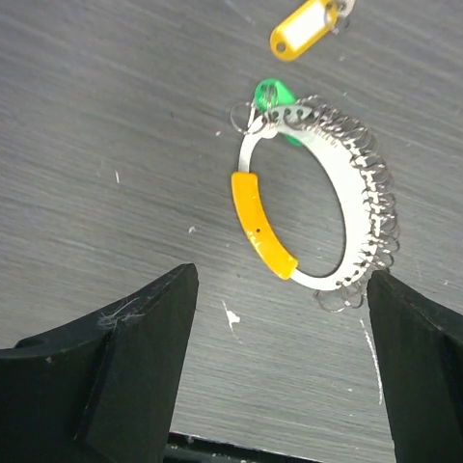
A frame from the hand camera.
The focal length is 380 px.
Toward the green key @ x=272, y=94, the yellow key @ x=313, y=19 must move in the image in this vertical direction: down.
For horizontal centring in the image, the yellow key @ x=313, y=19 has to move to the left.
